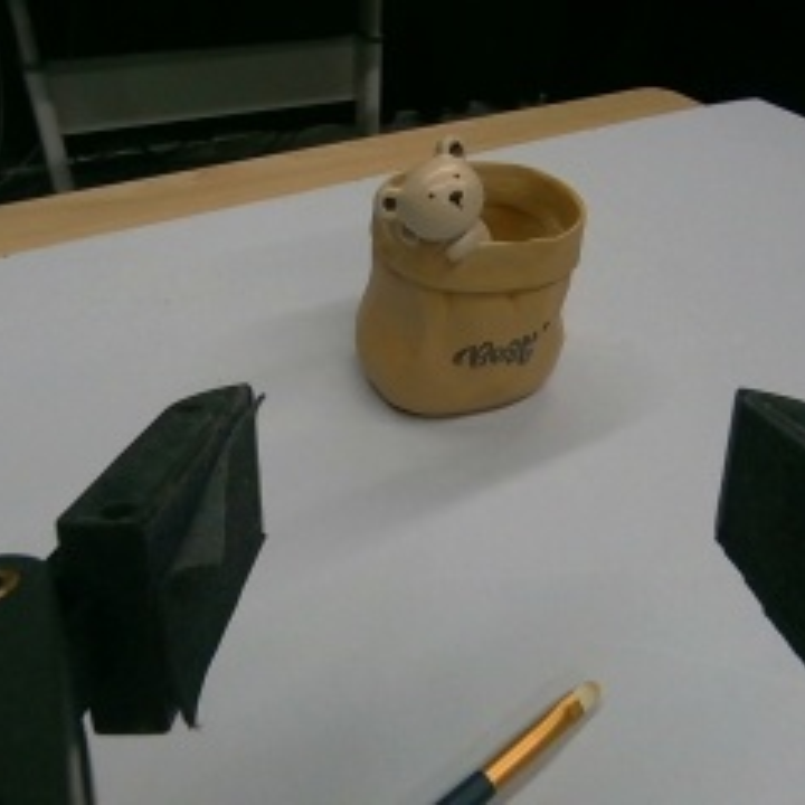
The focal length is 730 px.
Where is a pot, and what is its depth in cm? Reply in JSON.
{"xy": [471, 293], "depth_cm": 25.4}
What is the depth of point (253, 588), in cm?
22.7
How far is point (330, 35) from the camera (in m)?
1.67
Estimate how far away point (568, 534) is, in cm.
25.3
